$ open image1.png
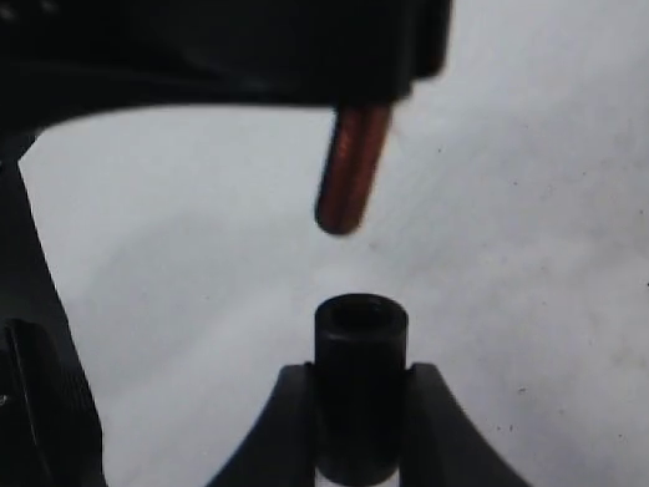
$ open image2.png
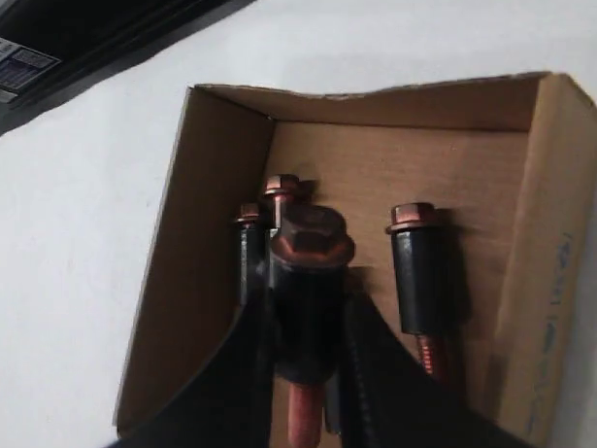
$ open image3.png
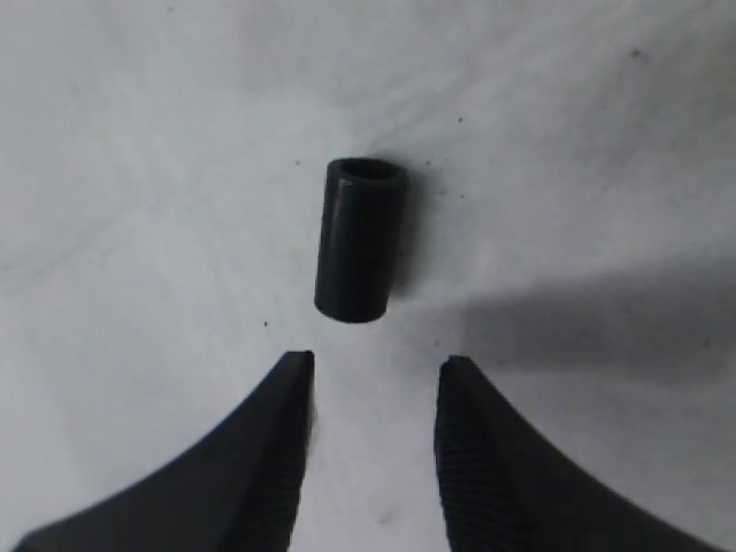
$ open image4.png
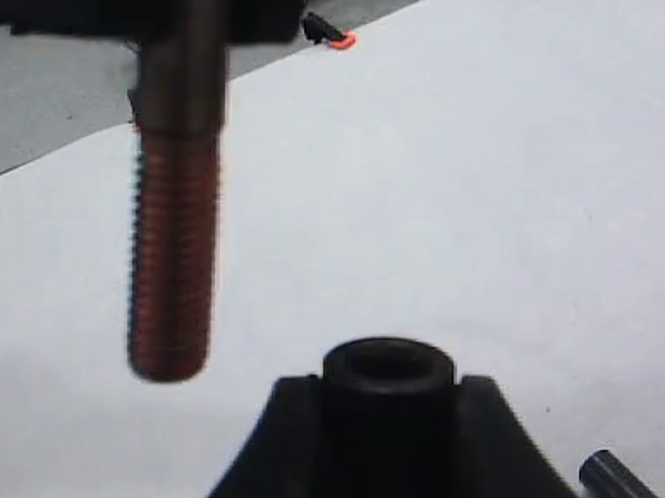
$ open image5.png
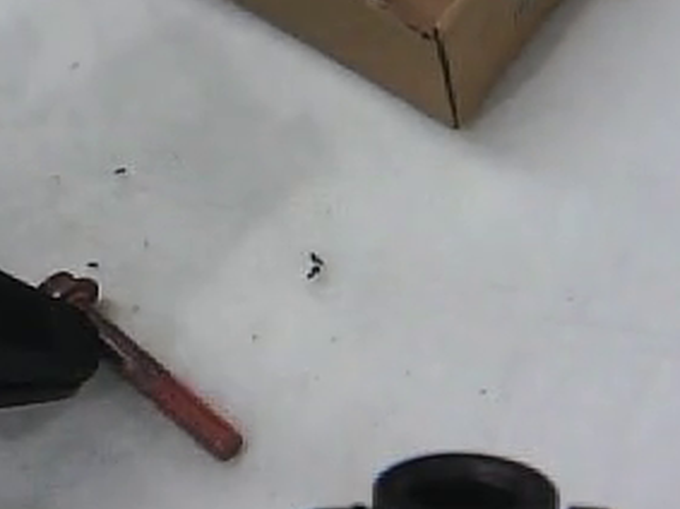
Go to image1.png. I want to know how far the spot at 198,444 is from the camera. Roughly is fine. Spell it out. fourteen inches
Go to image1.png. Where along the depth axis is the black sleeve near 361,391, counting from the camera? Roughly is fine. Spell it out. four inches
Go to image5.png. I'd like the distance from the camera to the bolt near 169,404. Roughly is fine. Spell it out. thirteen inches
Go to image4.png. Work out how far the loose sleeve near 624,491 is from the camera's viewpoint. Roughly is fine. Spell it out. thirteen inches
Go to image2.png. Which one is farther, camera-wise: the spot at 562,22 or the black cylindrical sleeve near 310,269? the spot at 562,22
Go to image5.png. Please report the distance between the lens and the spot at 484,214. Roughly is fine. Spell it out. fourteen inches
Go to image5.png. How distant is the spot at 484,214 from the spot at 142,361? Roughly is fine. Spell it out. four inches
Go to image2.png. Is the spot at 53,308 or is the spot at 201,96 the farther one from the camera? the spot at 53,308
